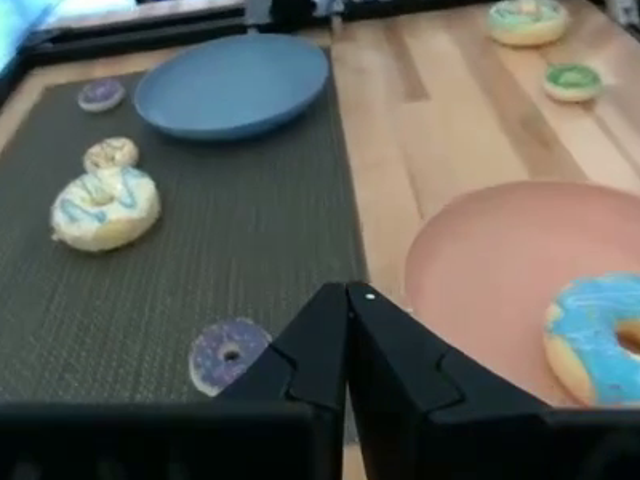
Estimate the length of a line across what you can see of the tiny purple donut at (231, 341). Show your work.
Real size ≈ 4.8 cm
Edge pixels: (193, 381), (252, 322)
Size in the image = √((252 - 193)² + (381 - 322)²) = 83 px
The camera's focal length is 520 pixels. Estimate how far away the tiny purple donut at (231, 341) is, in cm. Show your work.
Depth = focal length × real size / size in the image = 520 × 4.8 / 83 = 30.1 cm
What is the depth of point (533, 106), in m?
0.486
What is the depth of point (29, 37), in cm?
75.3
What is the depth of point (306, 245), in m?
0.381
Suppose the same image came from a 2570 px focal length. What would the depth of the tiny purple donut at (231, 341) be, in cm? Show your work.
Depth = focal length × real size / size in the image = 2570 × 4.8 / 83 = 148.6 cm
